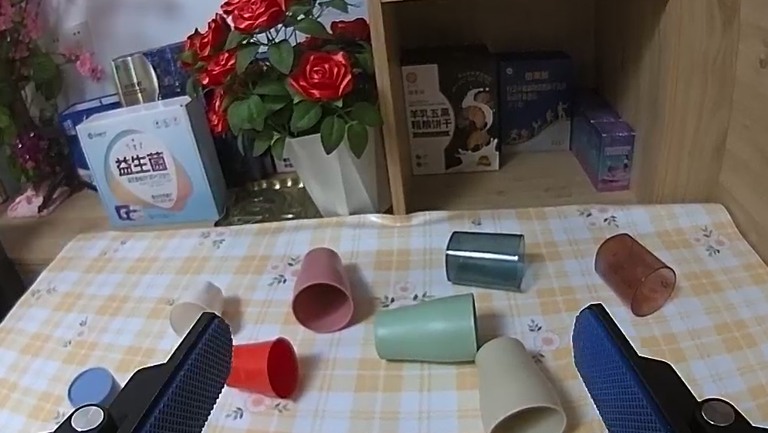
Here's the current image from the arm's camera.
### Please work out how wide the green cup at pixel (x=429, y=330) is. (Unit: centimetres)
6.3 centimetres, roughly.

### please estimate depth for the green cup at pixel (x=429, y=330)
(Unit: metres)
The camera is 0.458 metres from the green cup at pixel (x=429, y=330).

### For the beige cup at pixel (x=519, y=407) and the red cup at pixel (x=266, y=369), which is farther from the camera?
The red cup lies farther out.

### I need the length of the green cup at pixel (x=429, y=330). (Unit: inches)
About 4.0 inches.

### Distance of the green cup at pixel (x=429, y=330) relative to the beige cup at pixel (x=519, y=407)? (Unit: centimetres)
My estimate is 13.5 centimetres.

